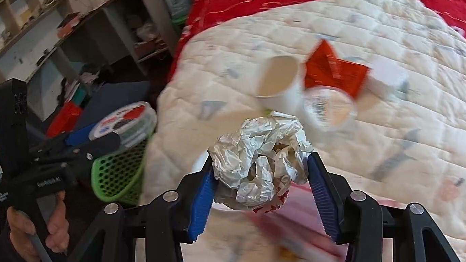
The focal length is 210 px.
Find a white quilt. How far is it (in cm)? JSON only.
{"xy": [435, 152], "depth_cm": 17.5}
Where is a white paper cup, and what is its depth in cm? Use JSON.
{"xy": [278, 89], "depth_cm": 23.0}
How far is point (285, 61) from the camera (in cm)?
26.1
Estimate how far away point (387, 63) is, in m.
0.28
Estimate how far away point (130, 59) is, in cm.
198.6
